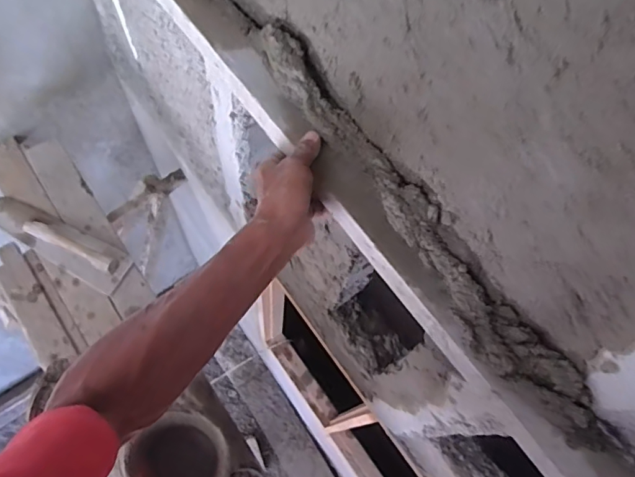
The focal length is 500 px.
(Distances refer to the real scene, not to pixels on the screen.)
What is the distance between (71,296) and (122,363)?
121.6cm

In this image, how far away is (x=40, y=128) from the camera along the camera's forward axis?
1.729 metres

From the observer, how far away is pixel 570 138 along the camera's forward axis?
30.9 centimetres

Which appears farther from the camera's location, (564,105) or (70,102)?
(70,102)

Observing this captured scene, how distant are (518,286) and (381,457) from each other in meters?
2.204

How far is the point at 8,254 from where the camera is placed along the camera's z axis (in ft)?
4.944

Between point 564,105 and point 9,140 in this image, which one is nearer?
point 564,105

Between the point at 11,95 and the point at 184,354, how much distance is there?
155.5 centimetres

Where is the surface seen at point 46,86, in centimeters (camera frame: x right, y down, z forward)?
(-88.8, -48.7, 164.1)

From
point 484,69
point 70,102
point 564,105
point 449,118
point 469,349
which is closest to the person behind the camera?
point 564,105

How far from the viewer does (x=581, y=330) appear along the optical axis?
0.391 metres

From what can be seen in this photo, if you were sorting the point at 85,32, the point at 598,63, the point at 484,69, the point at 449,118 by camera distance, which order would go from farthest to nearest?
the point at 85,32
the point at 449,118
the point at 484,69
the point at 598,63

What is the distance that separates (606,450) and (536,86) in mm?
319

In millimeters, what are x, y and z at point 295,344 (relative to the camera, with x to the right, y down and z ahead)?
(-124, 585, 2662)

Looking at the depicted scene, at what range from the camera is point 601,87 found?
27.9cm

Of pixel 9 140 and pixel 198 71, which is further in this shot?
pixel 9 140

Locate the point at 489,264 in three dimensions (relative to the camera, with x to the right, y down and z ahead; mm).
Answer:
(146, 25, 438)

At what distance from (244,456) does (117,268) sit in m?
0.678

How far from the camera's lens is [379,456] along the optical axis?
2364 mm

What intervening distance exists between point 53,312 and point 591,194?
4.910 ft

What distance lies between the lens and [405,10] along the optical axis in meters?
0.372

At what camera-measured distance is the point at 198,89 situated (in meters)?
1.049

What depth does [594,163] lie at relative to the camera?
0.301m
